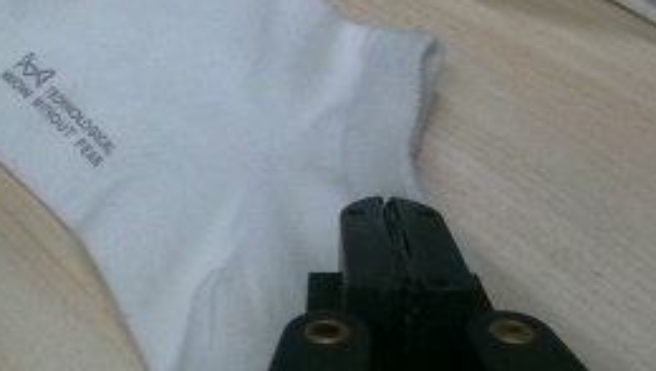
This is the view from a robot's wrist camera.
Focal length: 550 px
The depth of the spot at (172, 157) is 130 millimetres.
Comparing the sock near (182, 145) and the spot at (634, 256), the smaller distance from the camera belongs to the spot at (634, 256).
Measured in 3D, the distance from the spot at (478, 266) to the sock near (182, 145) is 73 millimetres.
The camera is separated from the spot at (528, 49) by 134 millimetres.
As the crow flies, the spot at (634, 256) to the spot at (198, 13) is 119 millimetres.
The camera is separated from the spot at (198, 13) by 146 millimetres.
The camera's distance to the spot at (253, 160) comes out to 126 millimetres.
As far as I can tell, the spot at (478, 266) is 112 millimetres from the camera.
